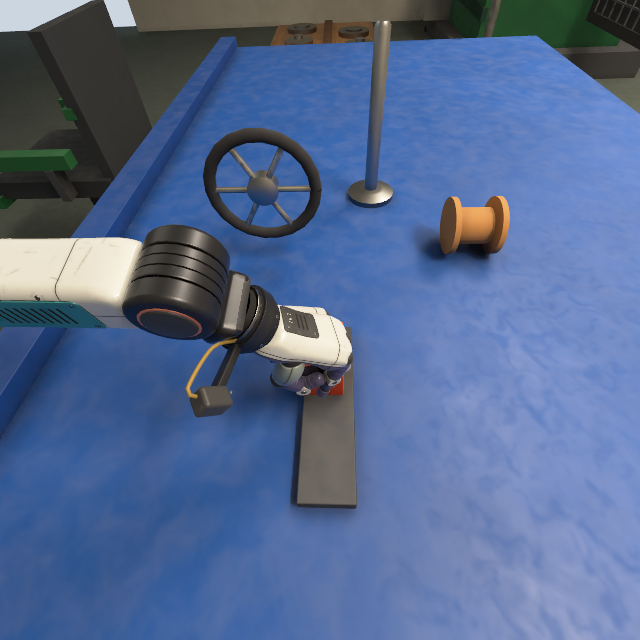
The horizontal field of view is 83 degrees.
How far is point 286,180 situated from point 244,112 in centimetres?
47.0

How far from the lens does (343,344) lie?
1.222ft

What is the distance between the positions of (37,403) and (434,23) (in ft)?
18.725

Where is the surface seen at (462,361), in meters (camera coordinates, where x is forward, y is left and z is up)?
(0.548, -0.216, -0.063)

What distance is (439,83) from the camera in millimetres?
1290

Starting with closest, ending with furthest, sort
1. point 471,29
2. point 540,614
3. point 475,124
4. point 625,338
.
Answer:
point 540,614 → point 625,338 → point 475,124 → point 471,29

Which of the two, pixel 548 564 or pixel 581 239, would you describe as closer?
pixel 548 564

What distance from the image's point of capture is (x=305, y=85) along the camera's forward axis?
1329 mm

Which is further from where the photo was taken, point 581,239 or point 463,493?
point 581,239

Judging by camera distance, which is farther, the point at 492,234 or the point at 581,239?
the point at 581,239

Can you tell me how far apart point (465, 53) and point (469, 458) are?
1.700 metres

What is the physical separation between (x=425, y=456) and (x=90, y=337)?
0.559 metres

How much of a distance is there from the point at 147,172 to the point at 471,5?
14.042 feet

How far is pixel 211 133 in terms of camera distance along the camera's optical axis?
1.097m

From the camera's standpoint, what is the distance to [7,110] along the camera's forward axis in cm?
360.3

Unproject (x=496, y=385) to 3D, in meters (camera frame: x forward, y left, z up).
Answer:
(0.520, -0.254, -0.094)

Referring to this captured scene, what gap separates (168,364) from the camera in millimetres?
565

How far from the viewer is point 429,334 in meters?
0.583

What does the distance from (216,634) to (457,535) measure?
27.0 cm

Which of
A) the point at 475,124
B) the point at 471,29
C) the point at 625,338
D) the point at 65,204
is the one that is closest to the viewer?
the point at 625,338

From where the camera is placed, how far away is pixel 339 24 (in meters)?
4.567

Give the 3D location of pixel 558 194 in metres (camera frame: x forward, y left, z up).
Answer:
(0.820, -0.542, 0.285)

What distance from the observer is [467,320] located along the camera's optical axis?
0.598 m
